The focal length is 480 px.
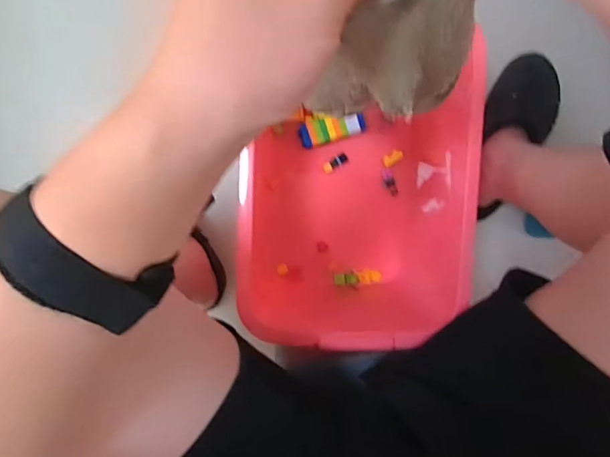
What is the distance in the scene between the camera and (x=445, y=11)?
21.3cm

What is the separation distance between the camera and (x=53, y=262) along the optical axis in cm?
19.1

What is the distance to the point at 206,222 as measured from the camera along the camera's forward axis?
2.402 feet

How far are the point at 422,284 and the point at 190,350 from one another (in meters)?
0.434

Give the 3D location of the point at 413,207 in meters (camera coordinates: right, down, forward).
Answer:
(0.168, -0.033, 0.739)

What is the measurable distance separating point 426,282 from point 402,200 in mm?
133

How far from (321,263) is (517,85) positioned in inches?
15.57

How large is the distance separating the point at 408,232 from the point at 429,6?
55.8 cm

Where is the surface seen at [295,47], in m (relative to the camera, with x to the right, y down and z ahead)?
(-0.003, -0.064, 0.169)

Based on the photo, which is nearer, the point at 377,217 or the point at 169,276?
the point at 169,276

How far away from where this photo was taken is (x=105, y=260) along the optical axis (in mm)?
192

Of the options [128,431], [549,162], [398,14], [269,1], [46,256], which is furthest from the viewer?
[549,162]

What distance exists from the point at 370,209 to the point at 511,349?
1.184 ft

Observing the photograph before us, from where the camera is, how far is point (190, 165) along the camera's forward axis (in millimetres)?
180

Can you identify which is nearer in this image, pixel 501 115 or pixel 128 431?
pixel 128 431

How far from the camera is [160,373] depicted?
1.099 feet

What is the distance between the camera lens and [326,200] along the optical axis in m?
0.747

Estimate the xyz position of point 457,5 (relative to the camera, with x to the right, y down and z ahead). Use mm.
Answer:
(69, -101, 214)

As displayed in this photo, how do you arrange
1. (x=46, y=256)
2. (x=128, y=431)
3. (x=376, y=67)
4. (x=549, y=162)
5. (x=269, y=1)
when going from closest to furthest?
1. (x=269, y=1)
2. (x=46, y=256)
3. (x=376, y=67)
4. (x=128, y=431)
5. (x=549, y=162)

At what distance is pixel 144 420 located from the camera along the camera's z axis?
12.69 inches

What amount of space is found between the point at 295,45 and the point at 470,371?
0.372 meters

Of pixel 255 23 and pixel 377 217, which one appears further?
pixel 377 217

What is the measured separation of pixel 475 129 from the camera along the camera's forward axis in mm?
550
